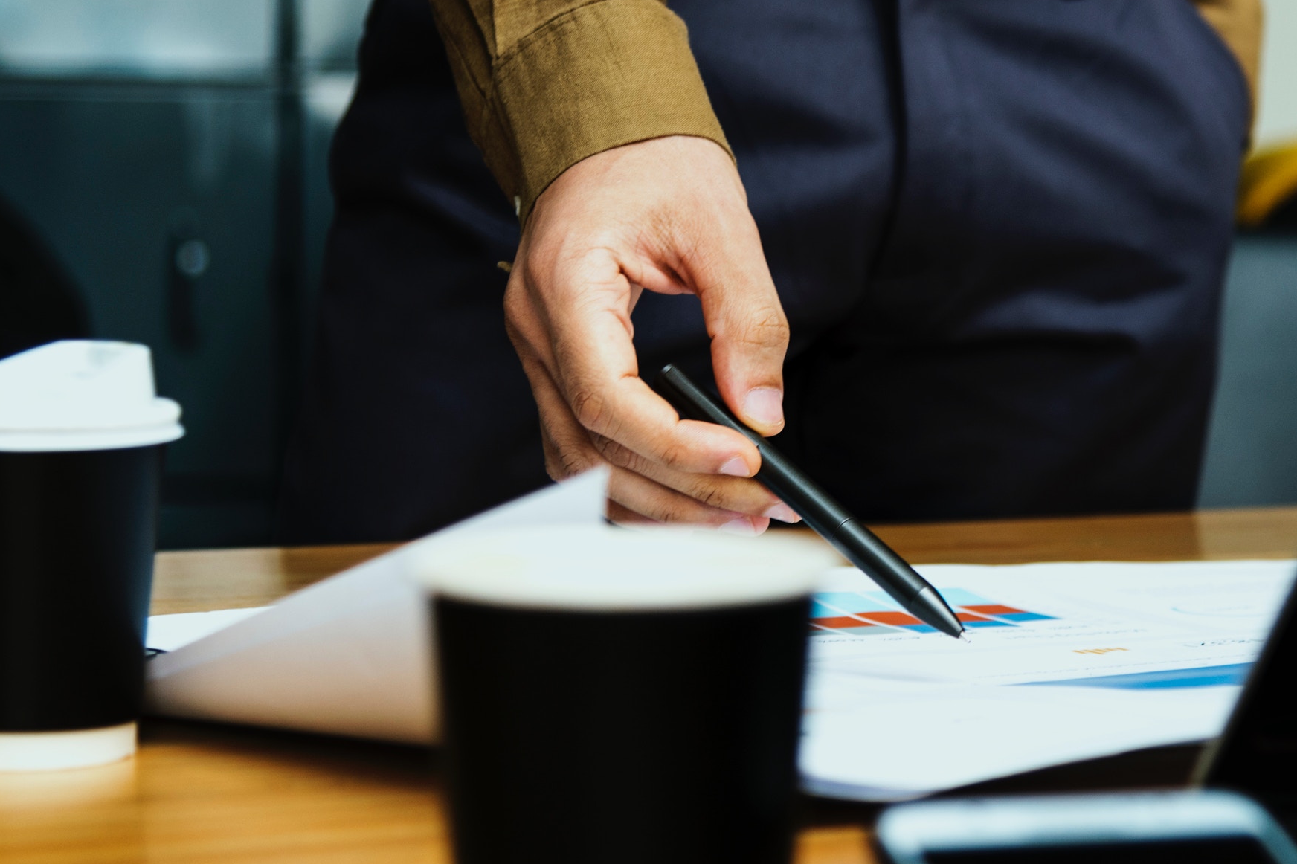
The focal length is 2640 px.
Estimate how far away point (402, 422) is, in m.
1.269
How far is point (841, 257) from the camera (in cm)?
128.3
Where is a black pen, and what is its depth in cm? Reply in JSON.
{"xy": [824, 514], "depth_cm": 87.1}
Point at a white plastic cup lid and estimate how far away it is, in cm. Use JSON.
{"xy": [619, 567], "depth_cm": 50.6}
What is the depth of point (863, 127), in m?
1.279
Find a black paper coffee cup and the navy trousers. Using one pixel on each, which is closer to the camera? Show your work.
Black paper coffee cup: at (23, 552), depth ≈ 66.1 cm
Navy trousers: at (877, 202), depth ≈ 128.4 cm
Compare the depths: 66.1 < 128.4
Closer: black paper coffee cup
